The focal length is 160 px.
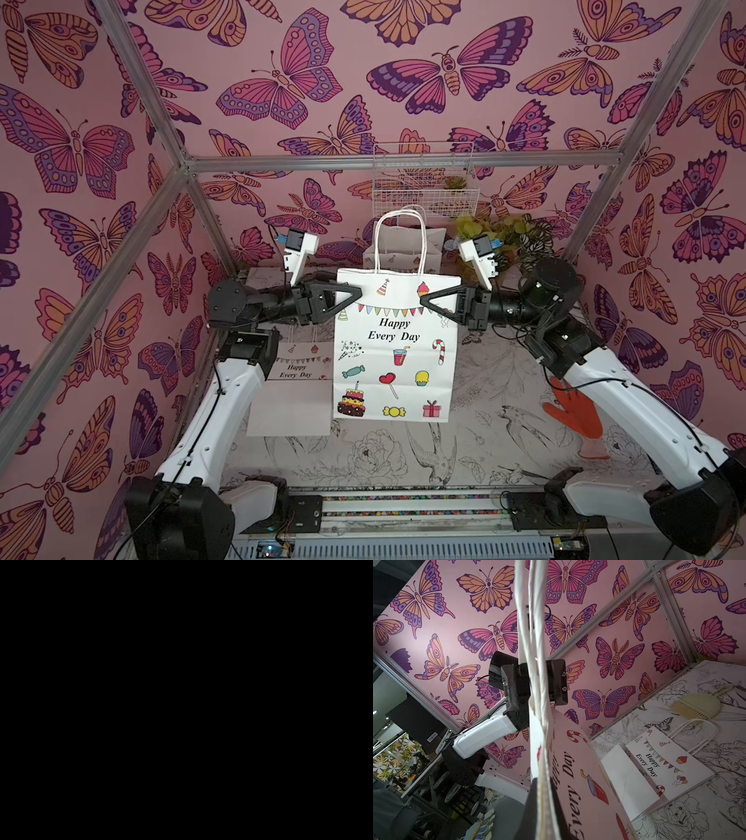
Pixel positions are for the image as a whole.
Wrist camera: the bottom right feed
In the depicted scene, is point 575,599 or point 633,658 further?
point 633,658

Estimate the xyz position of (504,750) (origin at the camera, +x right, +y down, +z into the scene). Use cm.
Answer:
(-29.3, 24.5, 80.3)

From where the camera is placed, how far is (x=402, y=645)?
1.868ft

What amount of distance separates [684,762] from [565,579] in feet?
2.212

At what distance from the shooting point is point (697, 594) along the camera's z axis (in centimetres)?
57.5

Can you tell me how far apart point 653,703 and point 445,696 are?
89.8 cm

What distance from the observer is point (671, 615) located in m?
0.681

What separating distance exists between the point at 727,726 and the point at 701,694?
13.3 cm

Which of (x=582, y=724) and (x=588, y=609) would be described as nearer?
(x=588, y=609)

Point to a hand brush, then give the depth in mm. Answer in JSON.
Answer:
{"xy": [700, 705], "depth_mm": 563}

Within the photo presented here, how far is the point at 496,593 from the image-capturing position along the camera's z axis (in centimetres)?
57.2

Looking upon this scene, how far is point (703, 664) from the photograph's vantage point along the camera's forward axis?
2.221ft

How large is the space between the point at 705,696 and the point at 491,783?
723 millimetres

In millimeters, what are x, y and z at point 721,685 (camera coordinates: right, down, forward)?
(518, -43, 573)

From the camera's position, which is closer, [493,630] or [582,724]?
[493,630]

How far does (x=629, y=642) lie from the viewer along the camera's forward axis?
0.710 metres

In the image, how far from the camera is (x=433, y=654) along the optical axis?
0.600 meters

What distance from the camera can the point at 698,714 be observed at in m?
0.546
